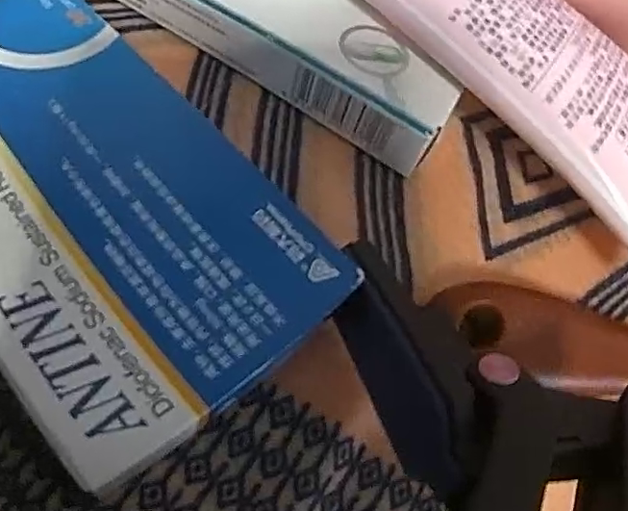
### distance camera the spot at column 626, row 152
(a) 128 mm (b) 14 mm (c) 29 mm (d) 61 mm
(a) 128 mm

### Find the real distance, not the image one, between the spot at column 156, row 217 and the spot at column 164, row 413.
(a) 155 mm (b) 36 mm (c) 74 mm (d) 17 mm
(b) 36 mm

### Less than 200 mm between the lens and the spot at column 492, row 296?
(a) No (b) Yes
(b) Yes

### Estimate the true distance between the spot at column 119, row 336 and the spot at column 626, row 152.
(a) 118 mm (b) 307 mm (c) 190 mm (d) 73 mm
(a) 118 mm

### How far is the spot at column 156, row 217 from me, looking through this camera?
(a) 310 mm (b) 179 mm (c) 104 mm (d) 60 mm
(c) 104 mm

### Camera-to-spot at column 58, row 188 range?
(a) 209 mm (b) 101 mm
(b) 101 mm

